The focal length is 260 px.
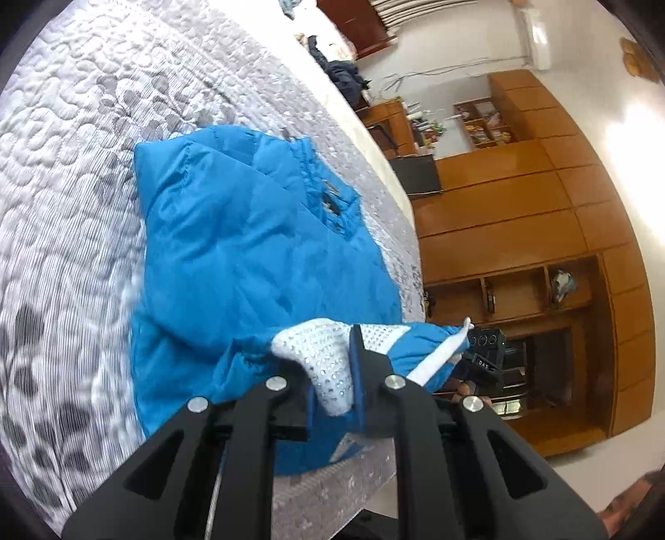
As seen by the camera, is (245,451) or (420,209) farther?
(420,209)

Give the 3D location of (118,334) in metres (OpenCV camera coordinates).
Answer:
(-0.151, 0.043, 0.127)

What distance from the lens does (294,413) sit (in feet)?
0.22

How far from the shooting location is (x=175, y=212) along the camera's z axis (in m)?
0.14

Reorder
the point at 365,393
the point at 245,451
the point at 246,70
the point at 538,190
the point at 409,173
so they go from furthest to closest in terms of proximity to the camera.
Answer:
the point at 409,173
the point at 538,190
the point at 246,70
the point at 365,393
the point at 245,451

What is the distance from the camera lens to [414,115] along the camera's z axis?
7.884ft

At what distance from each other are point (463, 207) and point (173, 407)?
6.792 feet

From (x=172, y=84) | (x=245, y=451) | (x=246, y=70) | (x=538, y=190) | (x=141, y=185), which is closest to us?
(x=245, y=451)

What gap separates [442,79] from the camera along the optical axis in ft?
7.28

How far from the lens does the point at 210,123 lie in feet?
0.69

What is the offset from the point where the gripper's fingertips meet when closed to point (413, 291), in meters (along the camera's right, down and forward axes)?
(0.264, 0.026, 0.681)

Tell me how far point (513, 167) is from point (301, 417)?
2316mm

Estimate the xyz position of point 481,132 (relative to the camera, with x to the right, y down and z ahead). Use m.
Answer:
(1.734, -1.643, 2.282)

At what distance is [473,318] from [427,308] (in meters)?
0.38

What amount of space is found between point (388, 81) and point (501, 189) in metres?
1.91

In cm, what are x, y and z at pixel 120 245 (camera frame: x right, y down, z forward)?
(-15.5, -2.0, 13.6)

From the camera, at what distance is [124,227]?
0.456 feet

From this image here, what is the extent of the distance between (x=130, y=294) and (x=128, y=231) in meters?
0.05

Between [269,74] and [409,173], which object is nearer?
[269,74]

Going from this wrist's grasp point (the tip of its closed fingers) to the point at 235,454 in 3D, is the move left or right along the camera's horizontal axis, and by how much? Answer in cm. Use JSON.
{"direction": "left", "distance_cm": 2.3}

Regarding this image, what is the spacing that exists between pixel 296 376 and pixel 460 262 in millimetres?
1840

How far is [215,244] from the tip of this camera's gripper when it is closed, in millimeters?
107

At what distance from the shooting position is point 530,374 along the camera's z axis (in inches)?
101.49

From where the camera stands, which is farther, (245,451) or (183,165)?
(183,165)

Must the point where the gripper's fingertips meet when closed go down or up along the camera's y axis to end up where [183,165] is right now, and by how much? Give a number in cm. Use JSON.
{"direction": "up", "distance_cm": 10.9}

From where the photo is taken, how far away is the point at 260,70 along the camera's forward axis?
0.951ft

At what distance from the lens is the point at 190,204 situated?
14.6cm
